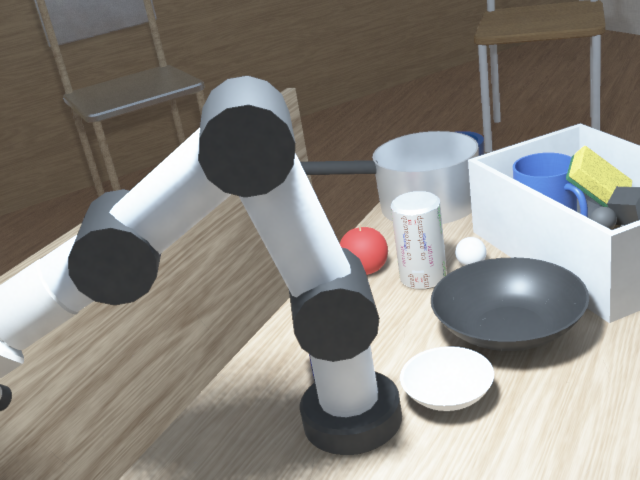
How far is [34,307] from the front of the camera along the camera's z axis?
74.0cm

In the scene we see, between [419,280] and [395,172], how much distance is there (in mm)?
218

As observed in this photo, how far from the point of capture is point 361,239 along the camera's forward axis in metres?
1.095

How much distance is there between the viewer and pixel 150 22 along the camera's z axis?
299.3cm

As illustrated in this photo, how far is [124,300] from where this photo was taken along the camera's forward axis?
2.449ft

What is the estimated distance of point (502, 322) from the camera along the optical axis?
3.172 ft

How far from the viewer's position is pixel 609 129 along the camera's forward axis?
9.834ft

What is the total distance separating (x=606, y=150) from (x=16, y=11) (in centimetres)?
252.4

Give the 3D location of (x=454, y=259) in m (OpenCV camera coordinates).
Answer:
(0.195, 0.028, 1.128)

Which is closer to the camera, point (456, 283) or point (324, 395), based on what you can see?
point (324, 395)

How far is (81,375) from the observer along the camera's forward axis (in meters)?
1.163

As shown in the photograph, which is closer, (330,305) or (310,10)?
(330,305)

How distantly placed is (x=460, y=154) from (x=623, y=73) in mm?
2576

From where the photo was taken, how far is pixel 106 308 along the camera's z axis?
3.919ft

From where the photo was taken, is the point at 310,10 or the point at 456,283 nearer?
the point at 456,283

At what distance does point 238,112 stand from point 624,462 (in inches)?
19.27

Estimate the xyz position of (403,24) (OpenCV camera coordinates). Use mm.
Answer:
(409, -1056, 3815)
